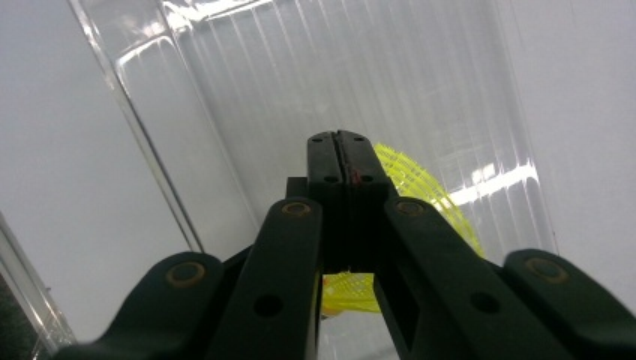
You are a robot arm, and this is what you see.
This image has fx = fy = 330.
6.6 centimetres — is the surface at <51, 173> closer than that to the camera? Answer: Nope
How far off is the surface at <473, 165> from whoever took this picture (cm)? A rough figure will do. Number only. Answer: 17
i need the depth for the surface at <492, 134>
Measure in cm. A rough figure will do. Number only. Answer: 17
